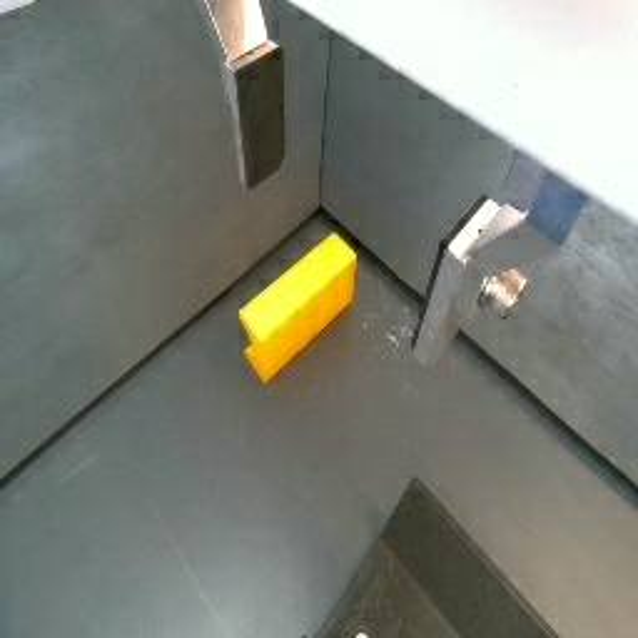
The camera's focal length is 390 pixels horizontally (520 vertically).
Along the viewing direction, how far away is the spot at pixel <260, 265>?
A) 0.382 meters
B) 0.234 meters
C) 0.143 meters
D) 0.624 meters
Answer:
A
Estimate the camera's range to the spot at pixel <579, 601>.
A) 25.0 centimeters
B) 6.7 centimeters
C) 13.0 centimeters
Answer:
A
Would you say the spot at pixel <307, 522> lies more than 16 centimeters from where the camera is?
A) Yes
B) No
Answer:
A
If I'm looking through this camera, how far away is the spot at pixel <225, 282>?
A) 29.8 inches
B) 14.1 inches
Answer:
B
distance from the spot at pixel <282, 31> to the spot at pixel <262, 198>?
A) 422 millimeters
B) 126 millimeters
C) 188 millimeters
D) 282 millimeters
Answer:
B
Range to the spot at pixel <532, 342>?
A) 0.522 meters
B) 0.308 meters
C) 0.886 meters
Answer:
B
